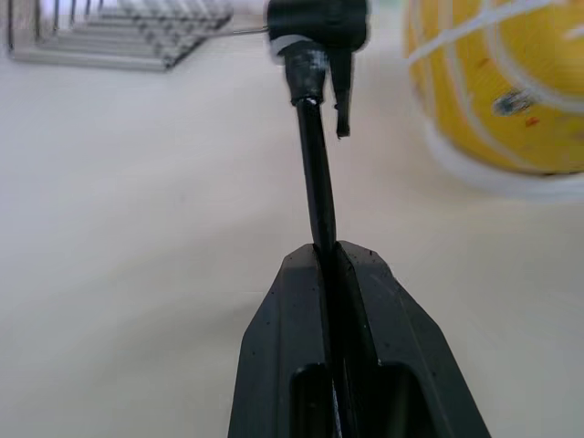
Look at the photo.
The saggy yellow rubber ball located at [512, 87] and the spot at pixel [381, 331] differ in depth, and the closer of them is the spot at pixel [381, 331].
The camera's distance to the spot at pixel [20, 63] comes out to 35.8 centimetres.
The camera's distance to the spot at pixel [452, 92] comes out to 17.8 centimetres.
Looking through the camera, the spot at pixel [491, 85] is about 15.6 centimetres away.
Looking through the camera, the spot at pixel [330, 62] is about 10.1 centimetres away.
